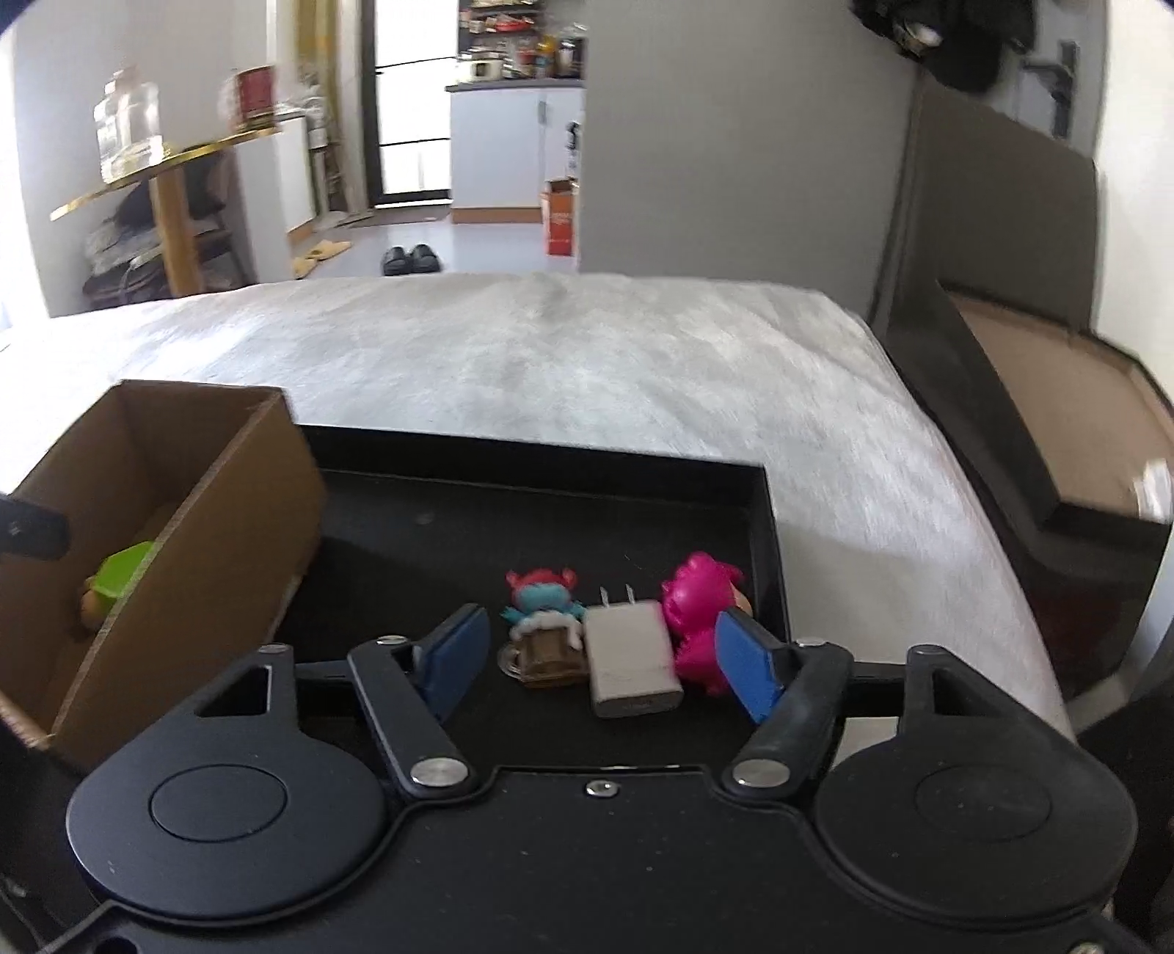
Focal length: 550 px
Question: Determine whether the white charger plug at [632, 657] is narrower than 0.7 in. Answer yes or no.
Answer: no

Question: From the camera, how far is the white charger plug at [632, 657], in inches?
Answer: 8.5

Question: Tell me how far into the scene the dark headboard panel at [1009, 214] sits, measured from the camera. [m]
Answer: 0.528

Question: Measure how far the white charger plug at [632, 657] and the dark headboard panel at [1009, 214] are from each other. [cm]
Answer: 77.4

